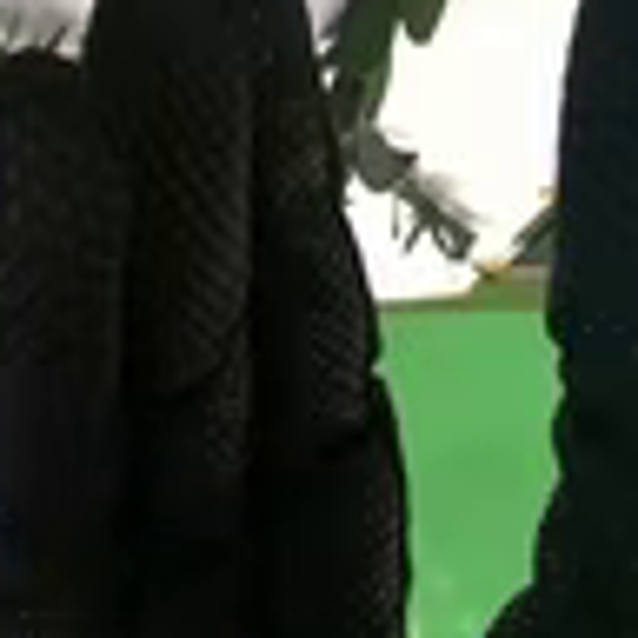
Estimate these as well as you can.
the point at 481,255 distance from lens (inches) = 14.6
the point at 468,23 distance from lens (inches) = 7.0
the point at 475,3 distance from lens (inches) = 6.7
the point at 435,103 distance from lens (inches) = 8.4
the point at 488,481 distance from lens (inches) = 53.2
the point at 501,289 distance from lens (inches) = 18.5
